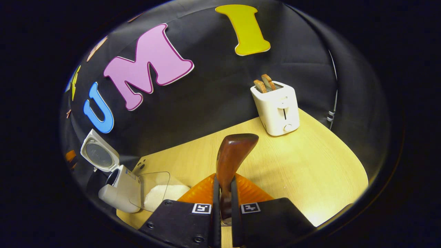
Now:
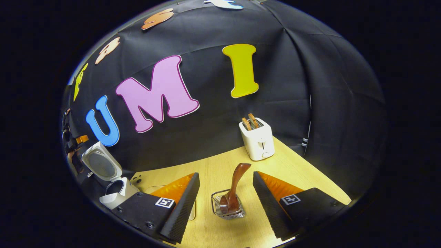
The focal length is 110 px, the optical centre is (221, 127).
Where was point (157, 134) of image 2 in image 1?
[151, 109]
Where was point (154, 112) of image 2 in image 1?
[142, 83]
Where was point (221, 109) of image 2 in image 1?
[225, 70]
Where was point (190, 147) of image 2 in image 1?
[191, 122]
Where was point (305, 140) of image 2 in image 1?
[331, 113]
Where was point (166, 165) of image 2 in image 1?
[169, 146]
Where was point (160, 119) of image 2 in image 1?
[149, 89]
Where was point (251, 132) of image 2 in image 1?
[268, 95]
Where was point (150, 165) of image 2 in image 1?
[153, 147]
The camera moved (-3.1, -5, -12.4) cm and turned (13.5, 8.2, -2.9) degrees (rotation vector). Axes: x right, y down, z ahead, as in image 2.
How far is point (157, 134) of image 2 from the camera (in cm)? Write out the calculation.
Match in image 1: (151, 109)
Lens distortion: too large to triangulate
Depth ≈ 48.6 cm
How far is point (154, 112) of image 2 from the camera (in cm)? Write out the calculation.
Match in image 1: (142, 83)
Lens distortion: too large to triangulate
Depth ≈ 42.4 cm
